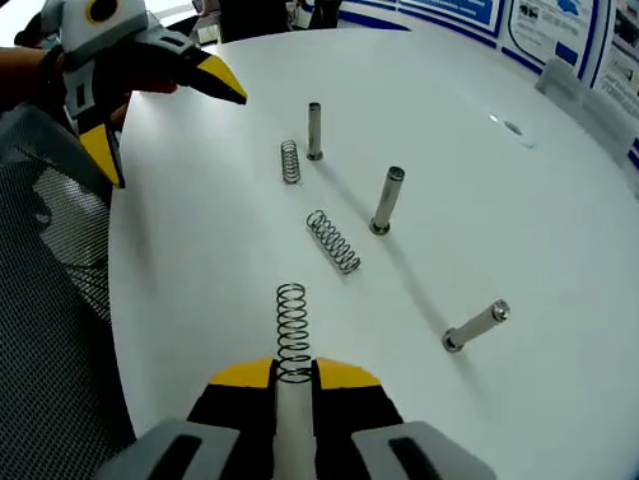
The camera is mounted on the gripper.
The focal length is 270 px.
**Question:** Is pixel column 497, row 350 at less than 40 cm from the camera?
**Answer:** Yes

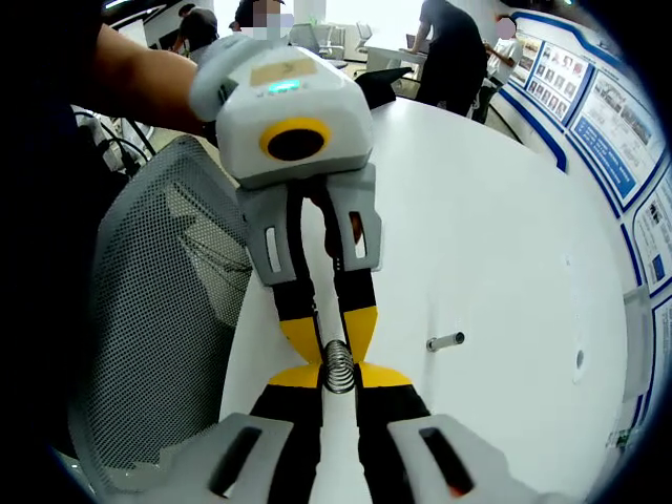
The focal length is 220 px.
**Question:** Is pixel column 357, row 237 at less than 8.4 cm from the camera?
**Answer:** No

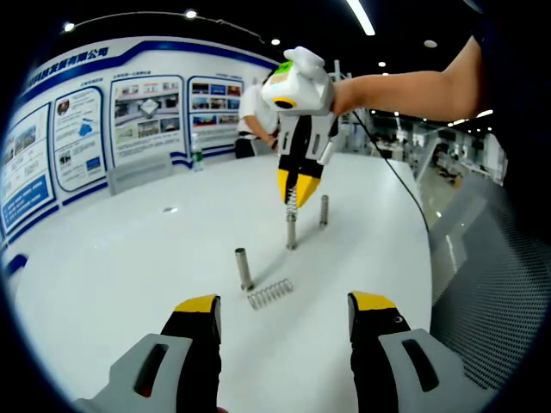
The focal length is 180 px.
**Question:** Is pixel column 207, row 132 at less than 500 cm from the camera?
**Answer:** Yes

